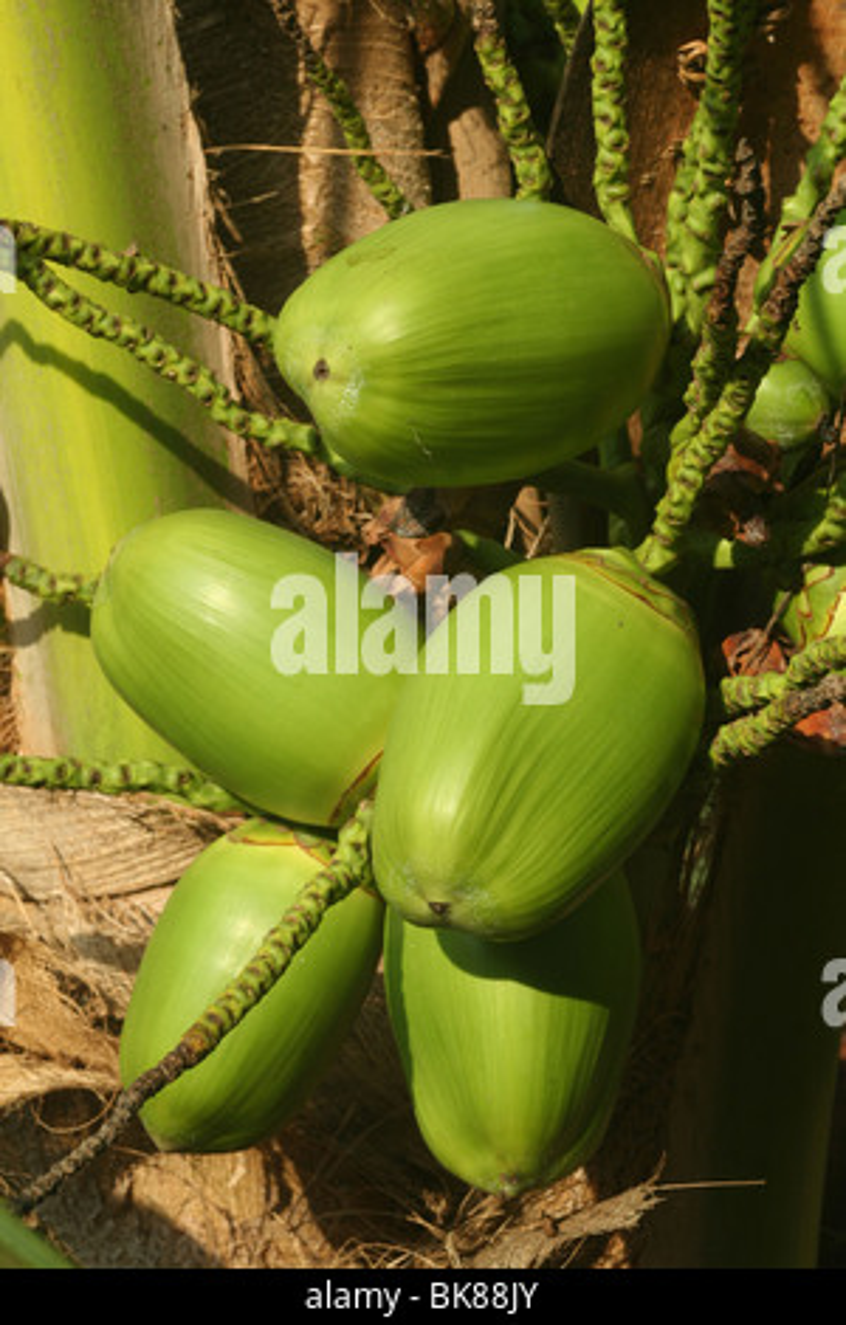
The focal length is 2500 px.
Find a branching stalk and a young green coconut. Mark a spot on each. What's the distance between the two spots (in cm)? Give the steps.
Branching stalk: pixel (164, 362), depth ≈ 144.1 cm
Young green coconut: pixel (475, 342), depth ≈ 133.0 cm
Difference across the image ≈ 17.7 cm
Depth difference = 144.1 − 133.0 = 11.1 cm
Distance = √(difference across the image² + depth difference²) = √(17.7² + 11.1²) = 20.9 cm
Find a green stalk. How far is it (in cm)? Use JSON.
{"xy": [227, 1002], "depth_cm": 128.8}
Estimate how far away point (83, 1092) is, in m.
1.767
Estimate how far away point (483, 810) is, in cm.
131.0
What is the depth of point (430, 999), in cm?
143.9
